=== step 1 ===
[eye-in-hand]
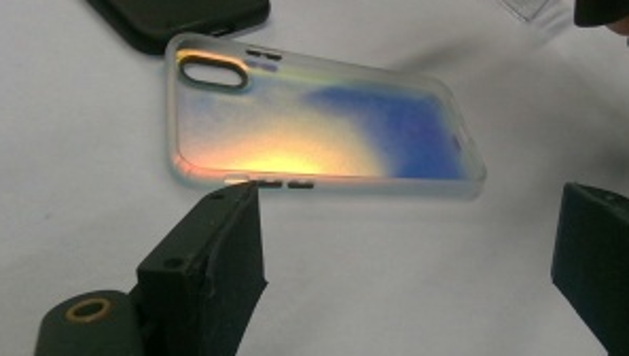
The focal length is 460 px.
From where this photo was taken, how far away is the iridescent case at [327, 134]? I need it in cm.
~22 centimetres
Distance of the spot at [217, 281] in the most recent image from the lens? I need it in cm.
~8 centimetres
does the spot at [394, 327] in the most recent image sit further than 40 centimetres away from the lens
No
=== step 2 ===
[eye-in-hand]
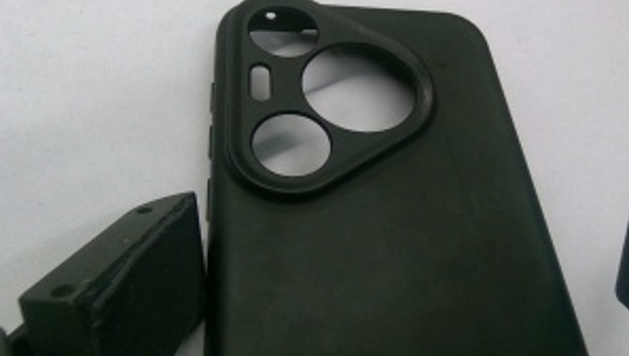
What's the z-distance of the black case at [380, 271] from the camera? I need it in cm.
~10 centimetres
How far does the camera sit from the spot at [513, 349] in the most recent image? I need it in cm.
~9 centimetres
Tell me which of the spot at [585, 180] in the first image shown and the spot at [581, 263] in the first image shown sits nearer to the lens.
The spot at [581, 263] in the first image shown
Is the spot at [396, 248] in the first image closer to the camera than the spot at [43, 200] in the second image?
No
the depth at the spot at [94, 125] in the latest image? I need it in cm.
~12 centimetres
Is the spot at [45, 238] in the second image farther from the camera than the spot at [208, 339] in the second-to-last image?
Yes
